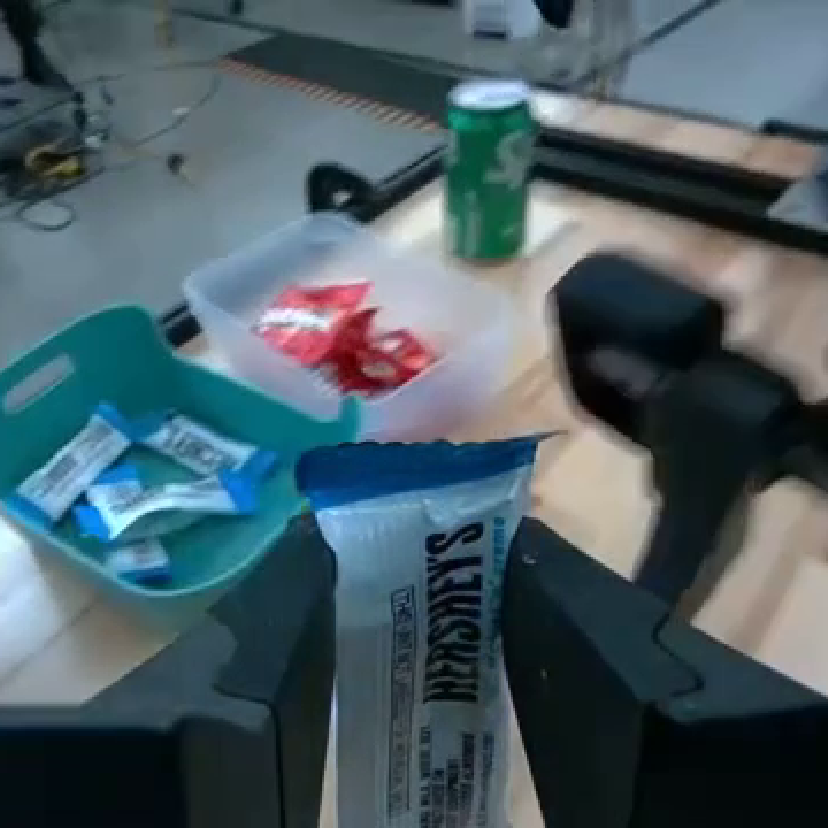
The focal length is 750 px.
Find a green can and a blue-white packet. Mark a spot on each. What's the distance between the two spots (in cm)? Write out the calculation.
Green can: pixel (493, 127), depth ≈ 50.7 cm
Blue-white packet: pixel (166, 433), depth ≈ 45.2 cm
Offset in the image plane ≈ 29.5 cm
Depth offset = 50.7 − 45.2 = 5.5 cm
Distance = √(offset in the image plane² + depth offset²) = √(29.5² + 5.5²) = 30.0 cm
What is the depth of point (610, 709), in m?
0.065
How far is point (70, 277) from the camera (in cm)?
232.5
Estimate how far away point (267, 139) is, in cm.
297.6
